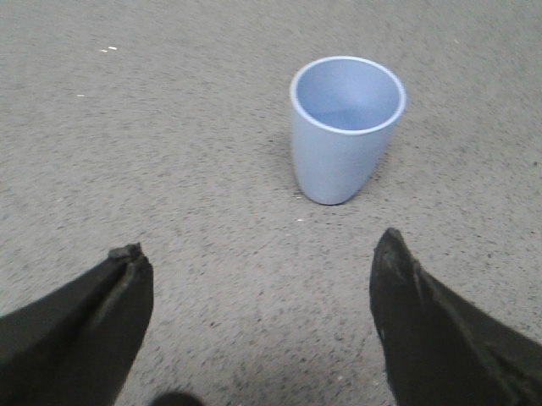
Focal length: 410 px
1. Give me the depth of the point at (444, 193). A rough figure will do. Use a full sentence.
The camera is separated from the point at (444, 193) by 37 centimeters.
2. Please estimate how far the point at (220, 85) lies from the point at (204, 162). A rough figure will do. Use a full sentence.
The 3D distance between the point at (220, 85) and the point at (204, 162) comes to 11 centimeters.
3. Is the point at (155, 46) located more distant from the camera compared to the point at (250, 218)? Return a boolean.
True
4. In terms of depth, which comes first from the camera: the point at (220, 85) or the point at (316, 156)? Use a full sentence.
Weighing the point at (220, 85) against the point at (316, 156) for camera distance, the nearer is the point at (316, 156).
